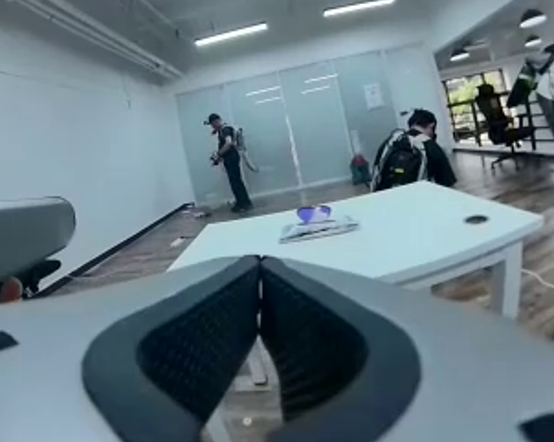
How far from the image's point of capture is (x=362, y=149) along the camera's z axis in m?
5.057

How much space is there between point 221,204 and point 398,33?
16.202 ft

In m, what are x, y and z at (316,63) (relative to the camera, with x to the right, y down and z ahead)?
(0.809, -2.942, 4.641)

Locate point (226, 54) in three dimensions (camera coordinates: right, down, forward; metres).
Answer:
(-0.998, -3.243, 4.689)

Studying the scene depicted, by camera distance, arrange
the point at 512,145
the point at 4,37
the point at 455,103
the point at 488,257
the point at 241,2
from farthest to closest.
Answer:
the point at 455,103
the point at 241,2
the point at 512,145
the point at 4,37
the point at 488,257

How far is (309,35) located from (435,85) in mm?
2741

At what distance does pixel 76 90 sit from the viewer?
262.3 centimetres

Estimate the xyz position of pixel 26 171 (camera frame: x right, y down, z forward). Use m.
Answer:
(-2.351, -0.286, 2.039)

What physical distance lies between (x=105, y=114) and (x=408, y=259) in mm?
3977

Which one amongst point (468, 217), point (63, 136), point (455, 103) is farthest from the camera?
point (455, 103)

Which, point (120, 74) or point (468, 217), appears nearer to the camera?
point (468, 217)

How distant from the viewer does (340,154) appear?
5.111 meters

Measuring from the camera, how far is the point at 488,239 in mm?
519

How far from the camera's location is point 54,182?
7.820ft

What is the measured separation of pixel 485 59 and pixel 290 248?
673.0 centimetres

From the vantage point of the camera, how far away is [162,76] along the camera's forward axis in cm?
481.2

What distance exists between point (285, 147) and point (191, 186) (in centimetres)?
207.0

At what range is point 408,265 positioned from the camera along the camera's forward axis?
1.769ft

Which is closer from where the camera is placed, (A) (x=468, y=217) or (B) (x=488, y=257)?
(B) (x=488, y=257)

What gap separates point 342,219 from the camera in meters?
0.810

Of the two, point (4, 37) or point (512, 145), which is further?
point (512, 145)

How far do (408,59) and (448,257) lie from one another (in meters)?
5.547

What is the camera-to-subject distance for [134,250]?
11.003 feet
